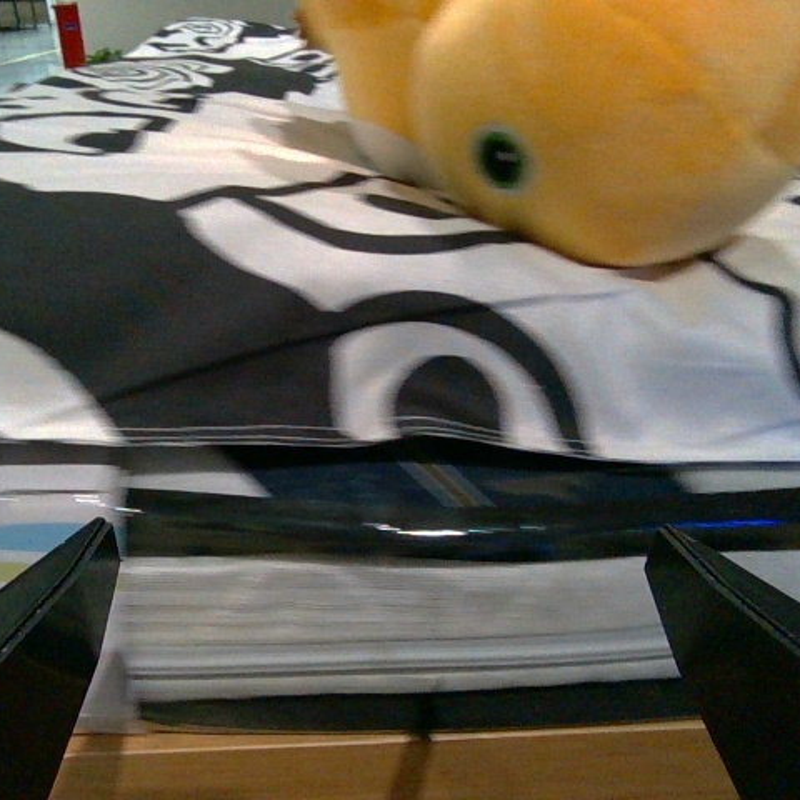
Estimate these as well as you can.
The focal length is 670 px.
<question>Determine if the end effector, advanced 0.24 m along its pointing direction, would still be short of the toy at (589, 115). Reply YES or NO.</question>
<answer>NO</answer>
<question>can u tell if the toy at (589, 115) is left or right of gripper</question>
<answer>right</answer>
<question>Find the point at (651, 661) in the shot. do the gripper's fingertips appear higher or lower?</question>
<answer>higher</answer>
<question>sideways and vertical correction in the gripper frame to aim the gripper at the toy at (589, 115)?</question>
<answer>right 0.056 m, then up 0.051 m</answer>
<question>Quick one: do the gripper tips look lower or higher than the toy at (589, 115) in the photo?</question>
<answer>lower</answer>
